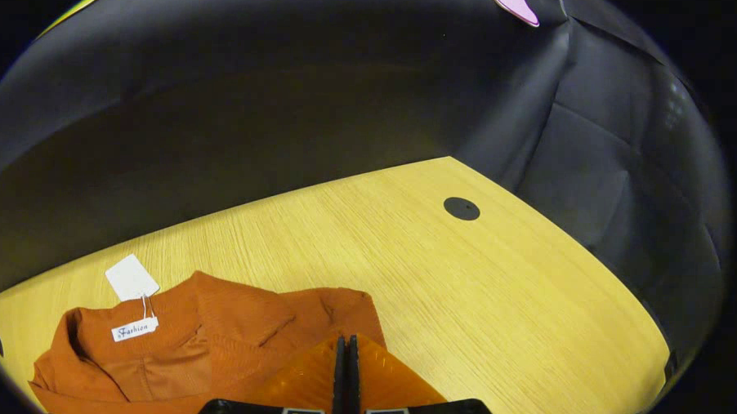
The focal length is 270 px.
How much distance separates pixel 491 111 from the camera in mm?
453

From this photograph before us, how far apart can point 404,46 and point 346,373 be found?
35.3cm

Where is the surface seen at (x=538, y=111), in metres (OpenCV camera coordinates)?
(0.443, -0.296, 0.535)

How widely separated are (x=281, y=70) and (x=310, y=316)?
0.841 ft

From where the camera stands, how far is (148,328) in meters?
0.148

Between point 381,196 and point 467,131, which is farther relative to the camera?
point 467,131

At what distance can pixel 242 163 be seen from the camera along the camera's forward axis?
26.4 cm

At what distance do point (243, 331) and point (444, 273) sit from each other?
0.207 metres

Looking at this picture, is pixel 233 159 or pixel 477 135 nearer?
pixel 233 159

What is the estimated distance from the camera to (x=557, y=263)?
0.933 ft

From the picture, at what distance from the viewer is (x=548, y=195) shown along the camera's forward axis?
57.4cm

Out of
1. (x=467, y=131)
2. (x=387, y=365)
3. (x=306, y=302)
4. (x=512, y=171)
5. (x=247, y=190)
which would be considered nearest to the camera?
(x=387, y=365)

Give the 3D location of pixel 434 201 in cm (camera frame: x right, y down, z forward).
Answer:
(9.3, -1.0, 36.3)

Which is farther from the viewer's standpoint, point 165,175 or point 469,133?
point 469,133

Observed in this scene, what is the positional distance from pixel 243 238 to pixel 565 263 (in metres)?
0.430

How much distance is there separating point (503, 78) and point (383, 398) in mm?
556

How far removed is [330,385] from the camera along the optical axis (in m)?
0.080

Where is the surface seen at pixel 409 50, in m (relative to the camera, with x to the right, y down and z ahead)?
(0.054, -0.223, 0.268)

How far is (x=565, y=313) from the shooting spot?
0.216 metres

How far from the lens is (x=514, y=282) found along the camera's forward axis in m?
0.253

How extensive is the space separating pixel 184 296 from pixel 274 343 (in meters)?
0.110

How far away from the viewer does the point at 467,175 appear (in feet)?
1.415

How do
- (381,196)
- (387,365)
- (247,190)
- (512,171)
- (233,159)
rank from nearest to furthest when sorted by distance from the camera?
1. (387,365)
2. (233,159)
3. (247,190)
4. (381,196)
5. (512,171)
